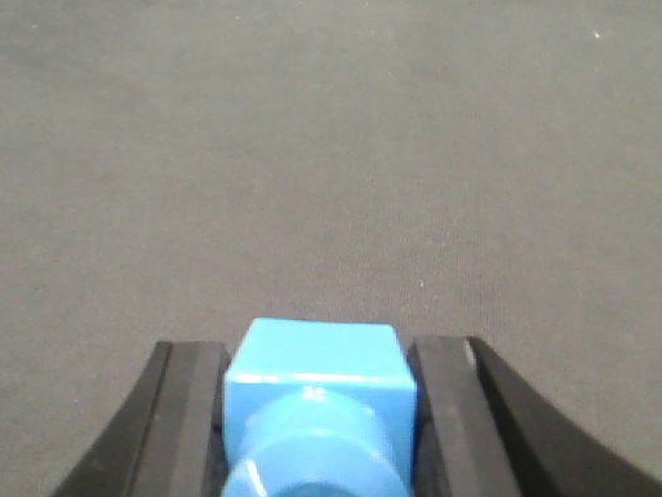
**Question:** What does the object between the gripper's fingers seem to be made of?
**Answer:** Shiny, smooth plastic

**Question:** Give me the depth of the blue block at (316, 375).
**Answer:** Maybe 0.10m.

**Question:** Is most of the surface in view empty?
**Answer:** Yes, most of the surface is bare.

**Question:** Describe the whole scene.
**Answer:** A light blue object with a square-looking body and a rounded part sits between two dark gripper fingers at the bottom of the view. Behind it is a plain, grey-brown surface with a few tiny pale specks. Nothing else is on the surface.

